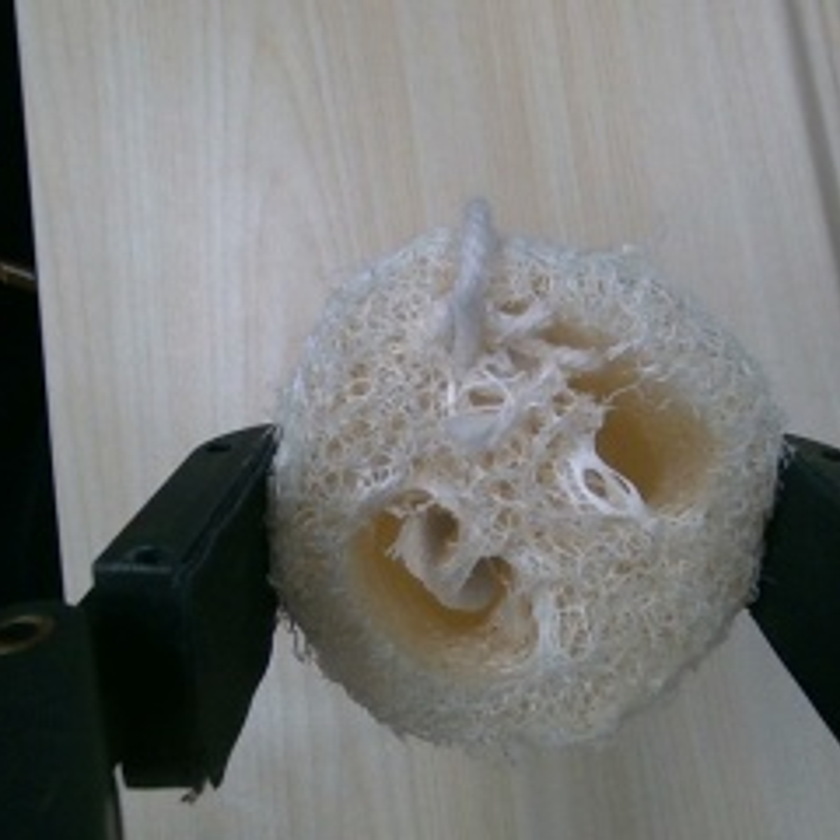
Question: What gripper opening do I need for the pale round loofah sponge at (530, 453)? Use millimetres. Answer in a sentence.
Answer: In reality, the pale round loofah sponge at (530, 453) is 55 millimetres wide.

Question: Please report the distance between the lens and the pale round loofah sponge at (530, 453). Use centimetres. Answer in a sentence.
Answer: The z-distance from the camera to the pale round loofah sponge at (530, 453) is 8.2 centimetres.

